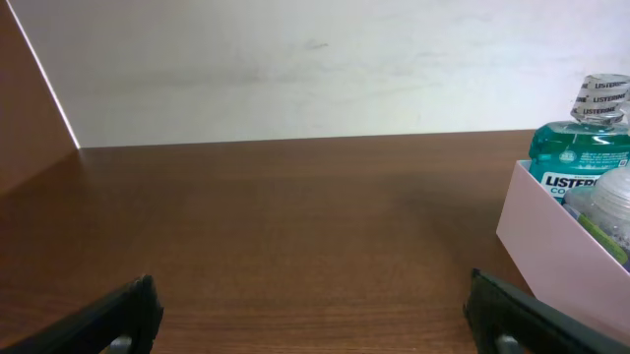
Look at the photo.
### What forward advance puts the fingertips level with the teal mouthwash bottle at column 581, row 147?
17.6 cm.

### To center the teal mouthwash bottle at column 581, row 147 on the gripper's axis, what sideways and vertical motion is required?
Right by 22.0 cm / down by 2.1 cm.

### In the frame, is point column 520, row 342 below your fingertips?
Yes.

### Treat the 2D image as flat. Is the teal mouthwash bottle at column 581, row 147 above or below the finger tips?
Above.

